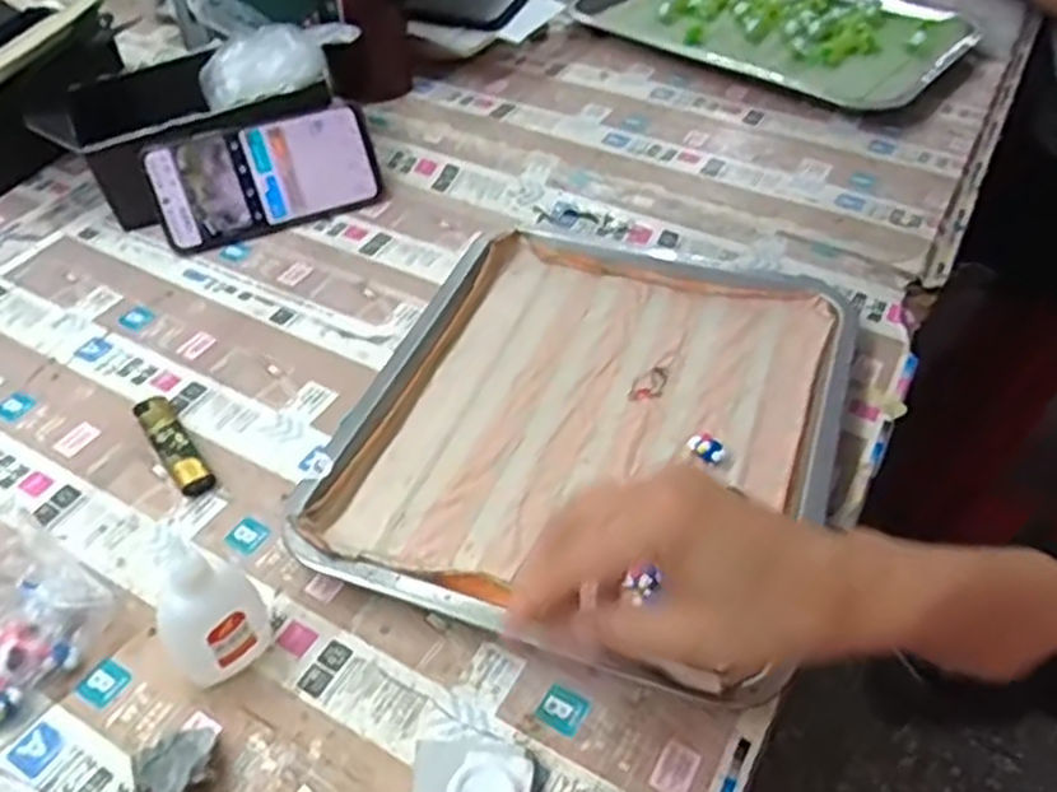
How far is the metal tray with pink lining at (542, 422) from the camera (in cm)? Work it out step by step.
Edges: (346, 415), (824, 515)
Physical span across the view ≈ 28.6 cm
Span in the image = √((824 - 346)² + (515 - 415)²) = 488 px
Focal length ≈ 860 px
Distance = focal length · physical span / span in the image = 860 · 28.6 / 488 = 50.4 cm
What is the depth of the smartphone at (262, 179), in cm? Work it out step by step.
Edges: (154, 205), (374, 149)
Physical span across the view ≈ 17.0 cm
Span in the image = √((374 - 154)² + (205 - 149)²) = 227 px
Distance = focal length · physical span / span in the image = 860 · 17.0 / 227 = 64.4 cm
